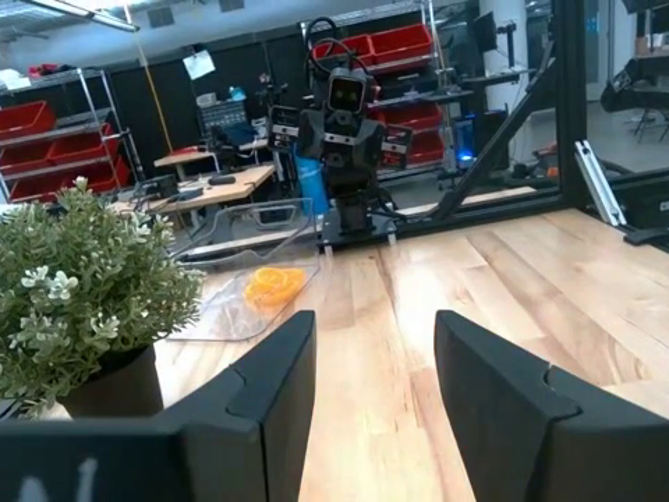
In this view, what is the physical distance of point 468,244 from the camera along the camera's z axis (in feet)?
2.293

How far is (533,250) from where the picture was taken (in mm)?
632

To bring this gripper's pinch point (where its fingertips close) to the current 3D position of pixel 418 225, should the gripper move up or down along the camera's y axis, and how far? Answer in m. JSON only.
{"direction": "up", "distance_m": 0.065}

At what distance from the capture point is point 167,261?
0.386 meters

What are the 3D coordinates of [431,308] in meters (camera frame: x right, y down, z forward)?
(0.113, 0.068, 0.528)

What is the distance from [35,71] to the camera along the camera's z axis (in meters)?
4.834

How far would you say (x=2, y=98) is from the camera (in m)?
4.938

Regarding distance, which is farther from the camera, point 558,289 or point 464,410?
point 558,289

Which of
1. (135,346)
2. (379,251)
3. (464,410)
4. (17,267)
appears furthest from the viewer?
(379,251)

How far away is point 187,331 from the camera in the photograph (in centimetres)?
59.2

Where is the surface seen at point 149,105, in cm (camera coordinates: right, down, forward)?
(-203.1, -160.1, 496.4)

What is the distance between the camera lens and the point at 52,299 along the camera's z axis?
11.67 inches

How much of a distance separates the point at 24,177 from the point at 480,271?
19.574 ft

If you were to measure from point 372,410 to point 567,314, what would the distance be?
0.772 feet

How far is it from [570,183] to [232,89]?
4.626m

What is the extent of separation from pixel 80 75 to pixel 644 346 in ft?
18.813

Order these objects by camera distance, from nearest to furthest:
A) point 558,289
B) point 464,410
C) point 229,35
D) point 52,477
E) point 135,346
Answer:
point 52,477 < point 464,410 < point 135,346 < point 558,289 < point 229,35

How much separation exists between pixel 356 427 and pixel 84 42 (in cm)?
564.4

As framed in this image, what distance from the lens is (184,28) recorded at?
15.403 feet

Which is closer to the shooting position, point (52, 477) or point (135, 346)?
point (52, 477)

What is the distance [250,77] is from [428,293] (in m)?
4.750

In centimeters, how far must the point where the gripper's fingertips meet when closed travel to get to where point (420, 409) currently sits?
29.1

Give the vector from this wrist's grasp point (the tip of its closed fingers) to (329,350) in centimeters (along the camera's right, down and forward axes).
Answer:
(-1.6, 8.7, 37.7)

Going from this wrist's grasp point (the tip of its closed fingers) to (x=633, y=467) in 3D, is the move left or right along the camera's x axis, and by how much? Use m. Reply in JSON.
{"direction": "right", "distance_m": 0.019}

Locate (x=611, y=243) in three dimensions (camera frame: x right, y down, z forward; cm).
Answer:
(37.7, -1.0, 60.9)

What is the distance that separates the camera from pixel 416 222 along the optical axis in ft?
2.610
